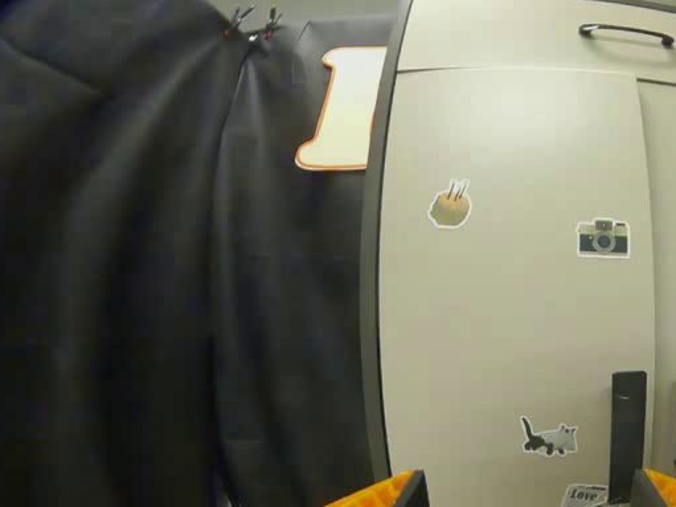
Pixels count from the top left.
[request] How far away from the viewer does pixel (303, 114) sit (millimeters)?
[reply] 803
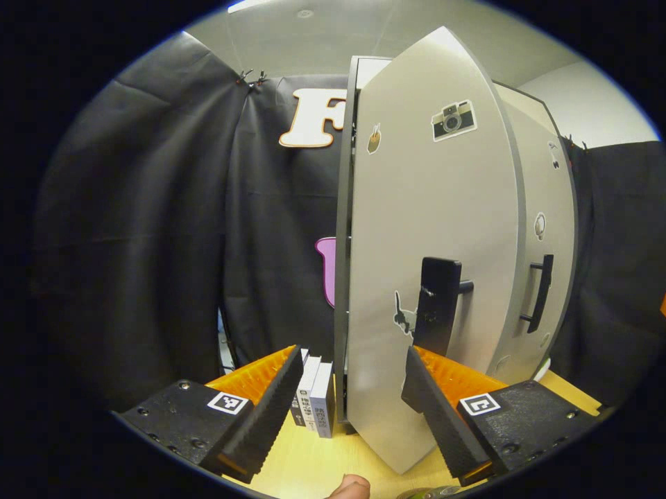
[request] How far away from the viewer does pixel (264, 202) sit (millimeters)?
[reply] 666
